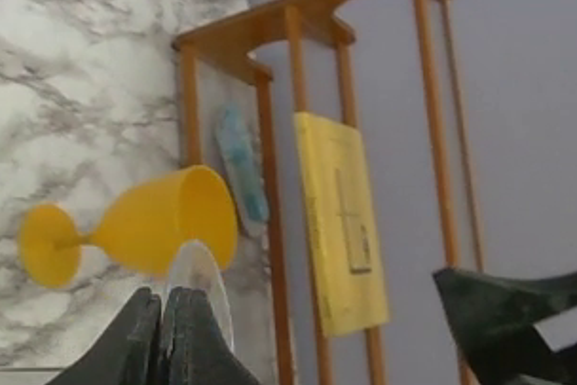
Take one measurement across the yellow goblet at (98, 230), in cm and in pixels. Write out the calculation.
True span: about 18.4 cm
Opposite edges: (20, 240), (234, 214)
Apparent span = sqrt((234 - 20)^2 + (240 - 214)^2) = 216 px
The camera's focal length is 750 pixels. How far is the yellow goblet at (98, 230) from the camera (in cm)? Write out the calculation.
Depth = focal length * true span / apparent span = 750 * 18.4 / 216 = 63.9 cm
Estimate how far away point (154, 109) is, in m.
0.81
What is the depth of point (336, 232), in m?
0.73
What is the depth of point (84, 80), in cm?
72.5
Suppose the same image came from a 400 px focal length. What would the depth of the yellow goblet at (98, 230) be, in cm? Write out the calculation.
Depth = focal length * true span / apparent span = 400 * 18.4 / 216 = 34.1 cm
